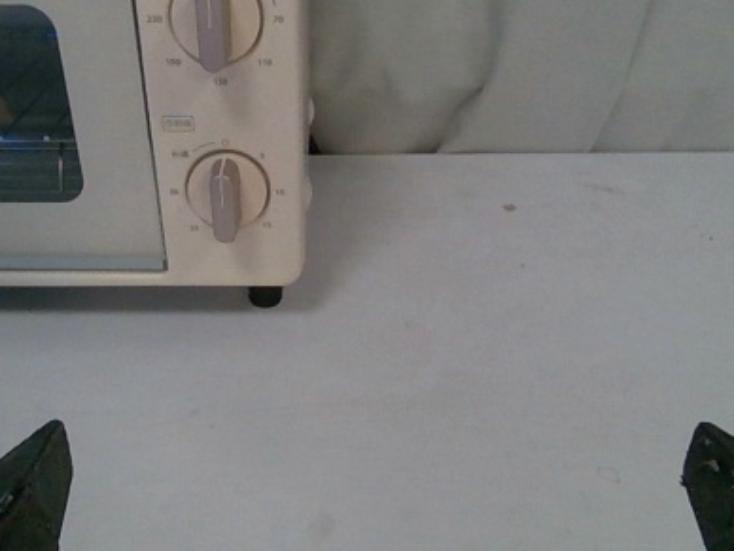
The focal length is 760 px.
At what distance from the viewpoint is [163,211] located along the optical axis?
0.326 metres

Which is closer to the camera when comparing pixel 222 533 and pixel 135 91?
pixel 222 533

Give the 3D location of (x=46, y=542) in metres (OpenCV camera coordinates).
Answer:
(-0.039, 0.032, 0.088)

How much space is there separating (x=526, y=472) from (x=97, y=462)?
0.553ft

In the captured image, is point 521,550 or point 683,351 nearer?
point 521,550

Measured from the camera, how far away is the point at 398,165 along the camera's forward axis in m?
0.542

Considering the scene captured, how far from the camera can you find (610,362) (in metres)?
0.362

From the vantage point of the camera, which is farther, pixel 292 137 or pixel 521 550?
pixel 292 137

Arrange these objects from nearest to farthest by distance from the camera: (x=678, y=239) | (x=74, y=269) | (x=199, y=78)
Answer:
(x=199, y=78)
(x=74, y=269)
(x=678, y=239)

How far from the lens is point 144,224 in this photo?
0.332m

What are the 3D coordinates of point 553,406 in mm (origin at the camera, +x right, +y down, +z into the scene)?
(80, 56, 334)

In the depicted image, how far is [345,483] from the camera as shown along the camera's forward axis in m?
0.289

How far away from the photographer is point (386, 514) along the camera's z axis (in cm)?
27.7

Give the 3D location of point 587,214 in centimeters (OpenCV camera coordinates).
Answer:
(13.8, -3.8, 48.7)

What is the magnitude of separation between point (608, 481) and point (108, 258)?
0.233 metres

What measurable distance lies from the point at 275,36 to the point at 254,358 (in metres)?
0.146

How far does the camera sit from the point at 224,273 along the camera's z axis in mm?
345

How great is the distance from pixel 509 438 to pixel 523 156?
11.75 inches

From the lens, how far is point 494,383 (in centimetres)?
34.5

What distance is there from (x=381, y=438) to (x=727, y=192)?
0.339m

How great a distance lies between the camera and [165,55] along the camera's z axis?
0.949ft

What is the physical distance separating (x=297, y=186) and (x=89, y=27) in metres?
0.105

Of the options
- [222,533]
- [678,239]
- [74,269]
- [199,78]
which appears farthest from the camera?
[678,239]
